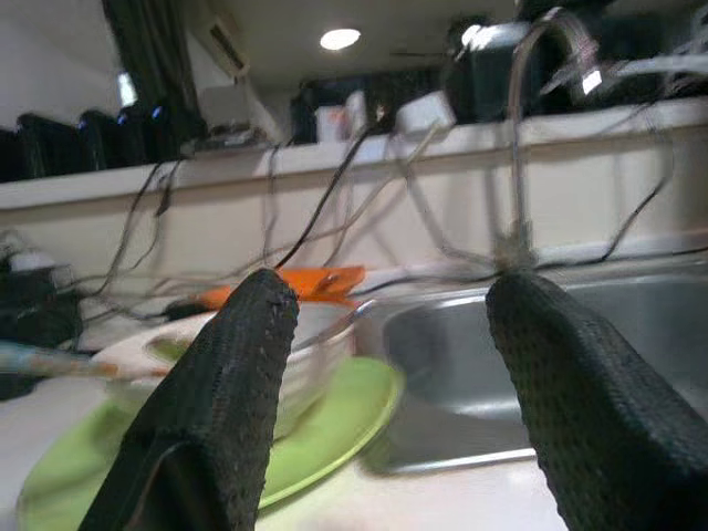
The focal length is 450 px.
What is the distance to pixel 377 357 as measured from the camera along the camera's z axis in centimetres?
43.2

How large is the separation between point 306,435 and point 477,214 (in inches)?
20.45

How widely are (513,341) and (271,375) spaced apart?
0.049m

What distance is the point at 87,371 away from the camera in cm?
19.8

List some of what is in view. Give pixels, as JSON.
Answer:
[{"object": "cables", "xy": [332, 183]}]

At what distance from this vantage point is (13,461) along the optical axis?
0.305 m

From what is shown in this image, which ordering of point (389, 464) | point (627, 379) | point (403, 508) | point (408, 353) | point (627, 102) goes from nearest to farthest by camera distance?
point (627, 379)
point (403, 508)
point (389, 464)
point (408, 353)
point (627, 102)

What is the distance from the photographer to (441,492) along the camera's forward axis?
219mm

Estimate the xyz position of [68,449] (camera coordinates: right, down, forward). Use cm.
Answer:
(-18.8, 11.7, 28.5)

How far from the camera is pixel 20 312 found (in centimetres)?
58.9

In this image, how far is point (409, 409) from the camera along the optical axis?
0.307 m

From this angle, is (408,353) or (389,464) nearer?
(389,464)

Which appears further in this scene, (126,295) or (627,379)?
(126,295)

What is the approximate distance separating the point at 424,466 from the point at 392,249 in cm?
49.7

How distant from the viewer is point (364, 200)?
69.3cm

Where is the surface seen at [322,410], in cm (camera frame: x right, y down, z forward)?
(-2.5, 9.9, 30.6)

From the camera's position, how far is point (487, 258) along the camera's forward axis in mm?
699
